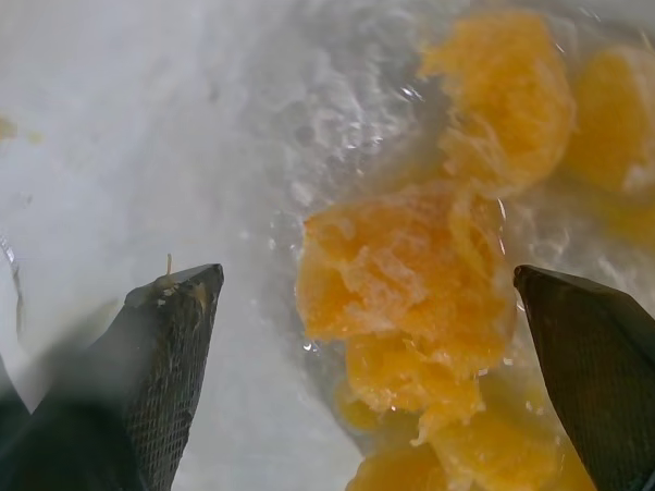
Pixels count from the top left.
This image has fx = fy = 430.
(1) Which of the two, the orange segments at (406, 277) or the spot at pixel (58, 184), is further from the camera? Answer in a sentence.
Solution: In this photo, of the orange segments at (406, 277) and the spot at pixel (58, 184), the more distant one is the spot at pixel (58, 184).
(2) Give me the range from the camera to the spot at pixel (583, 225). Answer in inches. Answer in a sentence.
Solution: From where the picture was taken, the spot at pixel (583, 225) is about 4.2 inches away.
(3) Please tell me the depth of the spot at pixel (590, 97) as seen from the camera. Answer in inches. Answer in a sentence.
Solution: From the look of it, the spot at pixel (590, 97) is 3.8 inches from the camera.
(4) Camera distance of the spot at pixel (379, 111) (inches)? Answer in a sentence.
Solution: The range from the camera to the spot at pixel (379, 111) is 5.2 inches.
